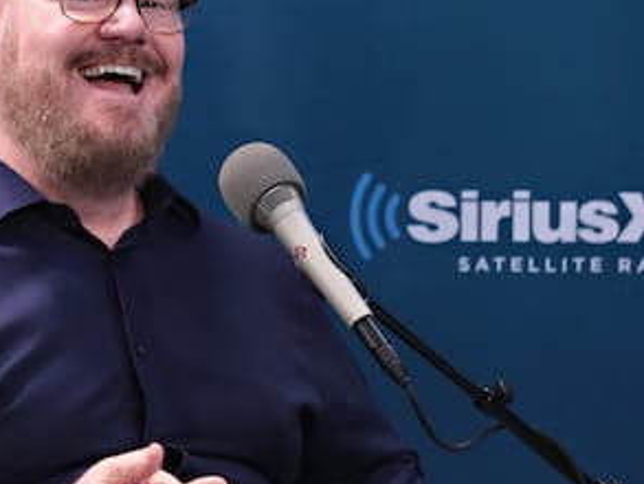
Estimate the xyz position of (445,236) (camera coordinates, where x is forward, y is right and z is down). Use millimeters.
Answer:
(6141, 207, -9)

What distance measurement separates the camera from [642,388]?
20.2ft

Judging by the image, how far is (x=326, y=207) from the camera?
20.1 feet

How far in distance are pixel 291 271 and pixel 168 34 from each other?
0.40 metres

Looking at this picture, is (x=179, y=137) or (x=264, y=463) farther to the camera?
(x=179, y=137)

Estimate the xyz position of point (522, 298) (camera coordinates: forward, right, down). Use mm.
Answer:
(6167, 338, 95)

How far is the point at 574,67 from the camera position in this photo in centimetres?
609

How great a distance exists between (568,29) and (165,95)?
4.01 ft

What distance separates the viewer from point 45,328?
460cm

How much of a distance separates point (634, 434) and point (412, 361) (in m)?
0.40

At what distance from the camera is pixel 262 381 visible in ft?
15.9

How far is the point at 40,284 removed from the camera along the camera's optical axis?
15.3 ft

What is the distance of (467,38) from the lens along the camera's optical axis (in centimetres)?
608

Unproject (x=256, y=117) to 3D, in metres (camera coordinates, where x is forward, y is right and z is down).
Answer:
(6.09, -0.11, -0.21)

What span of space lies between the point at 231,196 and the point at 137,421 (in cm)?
41

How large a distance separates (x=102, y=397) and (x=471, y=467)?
1.71 meters

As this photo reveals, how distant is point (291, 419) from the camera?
485 cm

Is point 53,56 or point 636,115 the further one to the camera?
point 636,115

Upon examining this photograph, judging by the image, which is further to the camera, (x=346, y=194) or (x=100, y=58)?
(x=346, y=194)

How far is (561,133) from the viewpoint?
20.0 feet

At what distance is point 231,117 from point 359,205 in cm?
26
